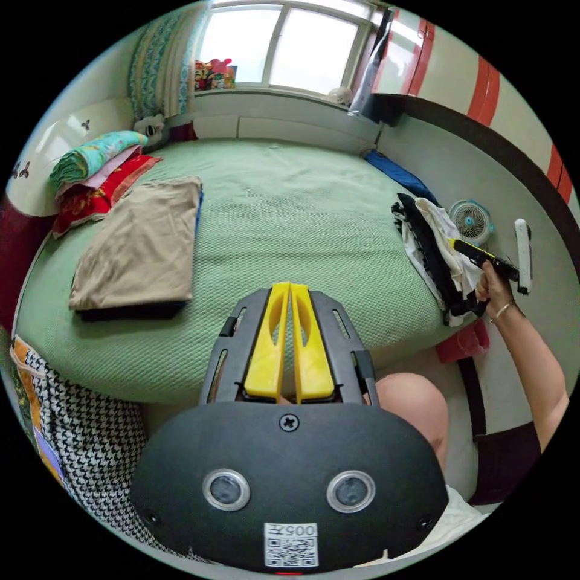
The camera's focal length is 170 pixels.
- Which object lies further away from the lens, the surface at 239,268 or the surface at 287,153?
- The surface at 287,153.
- At what distance from the camera does the surface at 322,183 appear, in millimeters?
- Approximately 564 mm.
- Taking the surface at 424,318 as the reference, how far behind it is the surface at 363,180 in depth, in millimeters?
- Approximately 402 mm.
- what depth is the surface at 358,295 at
In millimeters, please.
- Approximately 307 mm.
- Depth estimate for the surface at 417,314, please. In millimeters, please.
- Approximately 323 mm.
- how far apart the surface at 358,295 and the surface at 287,153
In millimeters, please.
- Approximately 953 mm.
- I'm wondering how far the surface at 363,180 is from the surface at 322,183. In millimeters, please.
- Approximately 348 mm.
